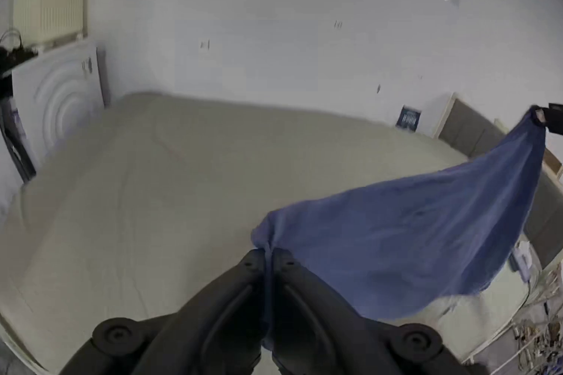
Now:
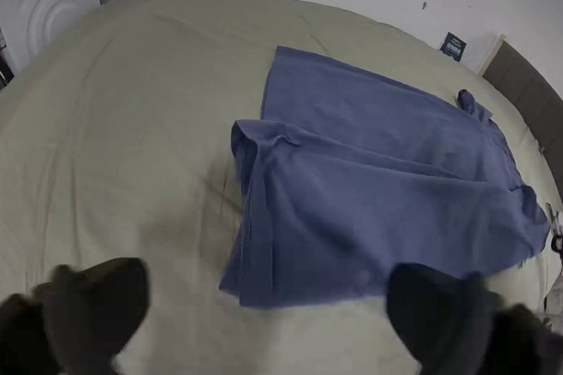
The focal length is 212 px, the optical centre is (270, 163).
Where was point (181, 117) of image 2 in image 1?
[197, 248]
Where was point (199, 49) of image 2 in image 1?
[198, 189]
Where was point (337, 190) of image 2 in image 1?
hidden
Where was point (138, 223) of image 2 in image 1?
[184, 306]
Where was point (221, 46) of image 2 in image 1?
[213, 186]
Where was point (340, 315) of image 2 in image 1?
hidden
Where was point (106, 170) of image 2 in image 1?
[159, 279]
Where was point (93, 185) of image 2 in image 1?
[153, 287]
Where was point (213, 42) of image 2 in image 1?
[207, 181]
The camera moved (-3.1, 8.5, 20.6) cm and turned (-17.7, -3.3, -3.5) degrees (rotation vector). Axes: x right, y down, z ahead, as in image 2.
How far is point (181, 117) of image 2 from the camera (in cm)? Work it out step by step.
Same point in image 1: (197, 248)
Lens distortion: too large to triangulate
Depth ≈ 21.5 cm
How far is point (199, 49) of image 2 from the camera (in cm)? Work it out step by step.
Same point in image 1: (198, 189)
Lens distortion: too large to triangulate
Depth ≈ 30.3 cm
